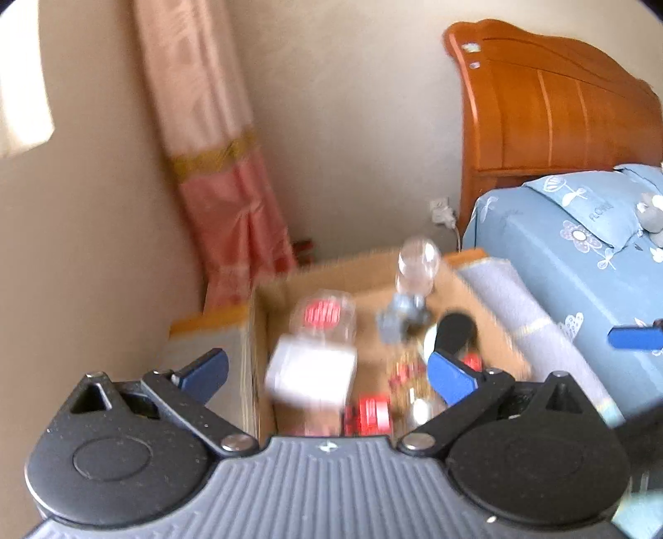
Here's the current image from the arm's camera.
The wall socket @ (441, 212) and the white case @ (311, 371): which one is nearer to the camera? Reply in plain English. The white case, it seems.
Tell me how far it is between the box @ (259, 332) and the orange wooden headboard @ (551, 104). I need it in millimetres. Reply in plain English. roughly 1235 millimeters
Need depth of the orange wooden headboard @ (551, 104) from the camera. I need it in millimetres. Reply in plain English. 782 millimeters, roughly.
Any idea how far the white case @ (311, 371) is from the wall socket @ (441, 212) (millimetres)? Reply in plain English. About 1038 millimeters apart.
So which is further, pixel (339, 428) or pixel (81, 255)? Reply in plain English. Farther: pixel (81, 255)
